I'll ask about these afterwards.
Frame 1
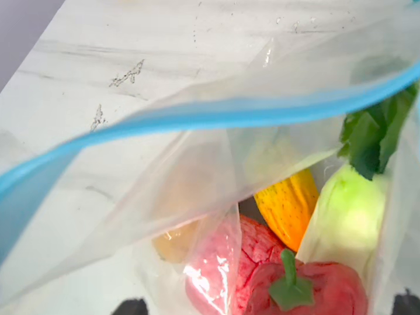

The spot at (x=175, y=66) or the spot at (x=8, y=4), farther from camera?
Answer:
The spot at (x=8, y=4).
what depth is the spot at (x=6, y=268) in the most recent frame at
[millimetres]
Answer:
Roughly 69 mm.
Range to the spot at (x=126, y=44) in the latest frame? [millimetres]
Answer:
Roughly 441 mm.
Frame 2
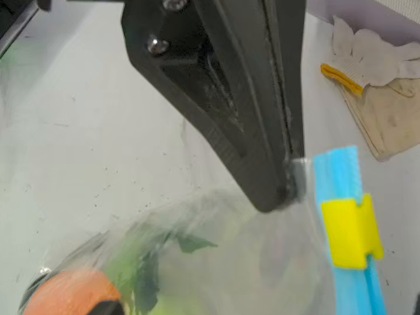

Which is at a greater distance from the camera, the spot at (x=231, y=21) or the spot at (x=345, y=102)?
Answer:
The spot at (x=345, y=102).
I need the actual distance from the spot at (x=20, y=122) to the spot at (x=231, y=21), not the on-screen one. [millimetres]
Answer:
Roughly 372 mm.
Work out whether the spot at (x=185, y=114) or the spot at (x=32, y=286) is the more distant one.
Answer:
The spot at (x=32, y=286).
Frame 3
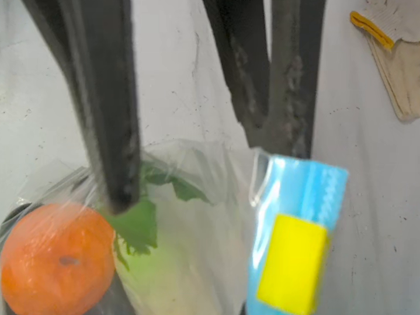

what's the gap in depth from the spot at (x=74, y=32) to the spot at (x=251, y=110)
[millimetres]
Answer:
Roughly 33 mm.
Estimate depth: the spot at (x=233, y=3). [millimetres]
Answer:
Roughly 114 mm.
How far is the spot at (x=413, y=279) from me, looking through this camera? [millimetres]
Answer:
Roughly 425 mm.
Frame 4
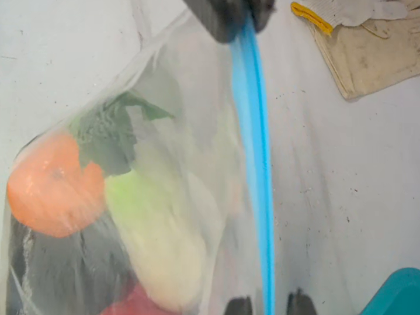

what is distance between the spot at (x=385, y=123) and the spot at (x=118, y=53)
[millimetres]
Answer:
Roughly 343 mm.
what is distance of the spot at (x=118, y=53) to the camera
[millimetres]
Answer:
Roughly 437 mm.
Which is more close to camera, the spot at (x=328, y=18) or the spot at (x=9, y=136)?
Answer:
The spot at (x=9, y=136).
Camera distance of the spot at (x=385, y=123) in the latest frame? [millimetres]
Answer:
Roughly 497 mm.
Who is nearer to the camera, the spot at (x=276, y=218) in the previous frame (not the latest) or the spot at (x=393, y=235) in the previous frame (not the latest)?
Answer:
The spot at (x=276, y=218) in the previous frame (not the latest).
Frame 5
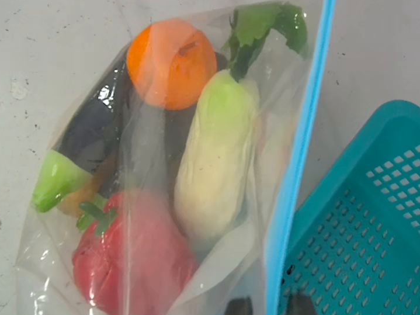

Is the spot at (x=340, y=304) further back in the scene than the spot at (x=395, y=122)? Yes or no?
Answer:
Yes.
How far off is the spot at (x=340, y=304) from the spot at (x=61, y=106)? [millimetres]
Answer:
Roughly 304 mm.
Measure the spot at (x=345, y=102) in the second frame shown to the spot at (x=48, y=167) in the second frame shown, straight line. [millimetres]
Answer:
Roughly 371 mm.
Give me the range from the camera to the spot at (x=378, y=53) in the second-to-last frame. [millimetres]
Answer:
Roughly 521 mm.
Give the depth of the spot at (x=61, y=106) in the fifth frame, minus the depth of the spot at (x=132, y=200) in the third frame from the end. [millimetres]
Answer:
297 mm.
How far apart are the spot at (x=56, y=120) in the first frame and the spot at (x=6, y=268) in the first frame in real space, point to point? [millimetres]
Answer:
Roughly 432 mm.
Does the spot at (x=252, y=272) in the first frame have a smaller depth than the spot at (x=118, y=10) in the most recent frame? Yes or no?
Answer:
Yes.
